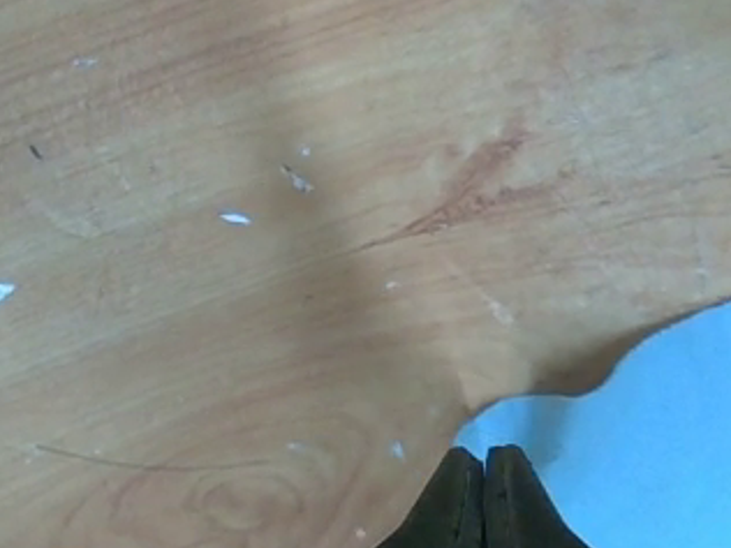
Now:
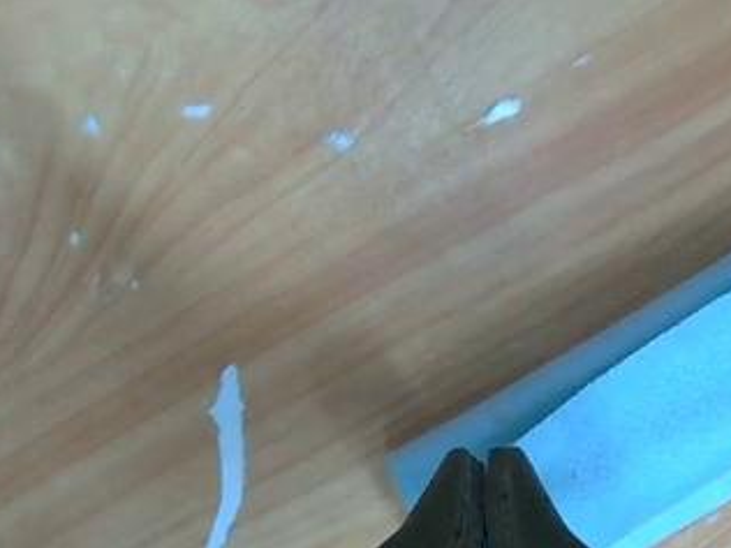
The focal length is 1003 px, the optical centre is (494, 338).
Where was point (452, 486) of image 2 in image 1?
on the gripper
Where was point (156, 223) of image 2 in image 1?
hidden
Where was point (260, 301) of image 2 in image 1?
out of view
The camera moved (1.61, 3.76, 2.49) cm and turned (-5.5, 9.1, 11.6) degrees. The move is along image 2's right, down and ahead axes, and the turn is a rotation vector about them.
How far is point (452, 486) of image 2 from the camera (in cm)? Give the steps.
Match in image 1: it moves with the camera, so can't triangulate
Depth: about 12.4 cm
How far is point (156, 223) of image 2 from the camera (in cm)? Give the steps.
Match in image 1: hidden, so can't triangulate
Depth: about 14.4 cm
